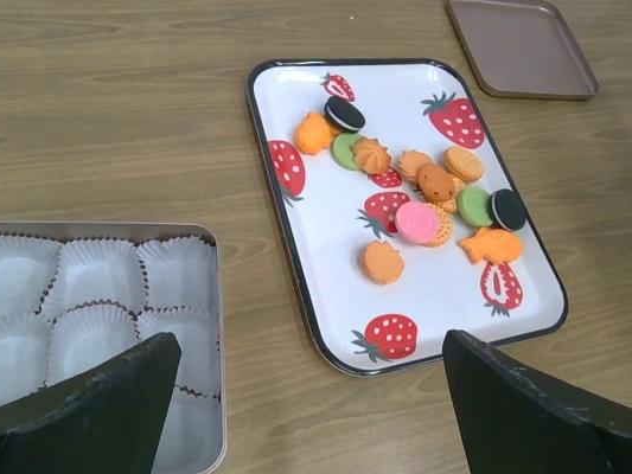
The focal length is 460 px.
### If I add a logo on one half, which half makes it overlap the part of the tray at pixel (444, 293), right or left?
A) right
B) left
A) right

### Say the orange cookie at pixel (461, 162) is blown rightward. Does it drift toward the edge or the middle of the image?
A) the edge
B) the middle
A) the edge

